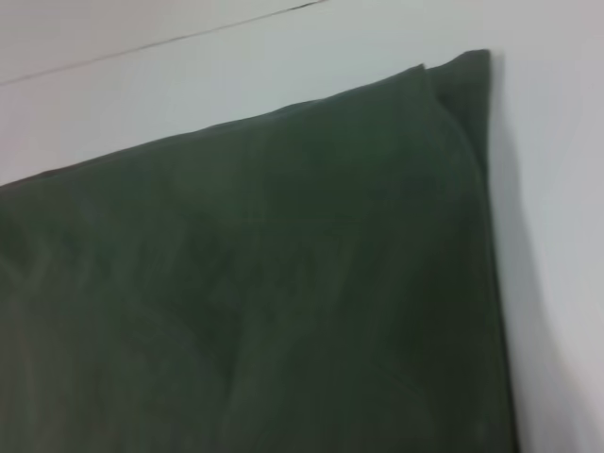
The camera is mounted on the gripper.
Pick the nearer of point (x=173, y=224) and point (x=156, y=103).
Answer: point (x=173, y=224)
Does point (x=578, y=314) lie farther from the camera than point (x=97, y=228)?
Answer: no
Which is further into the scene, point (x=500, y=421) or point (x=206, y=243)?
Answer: point (x=206, y=243)
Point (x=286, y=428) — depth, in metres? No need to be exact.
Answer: approx. 0.25 m
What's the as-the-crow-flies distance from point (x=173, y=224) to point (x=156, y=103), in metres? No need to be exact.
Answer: approx. 0.12 m
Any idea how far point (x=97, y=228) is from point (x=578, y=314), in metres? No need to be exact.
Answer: approx. 0.28 m
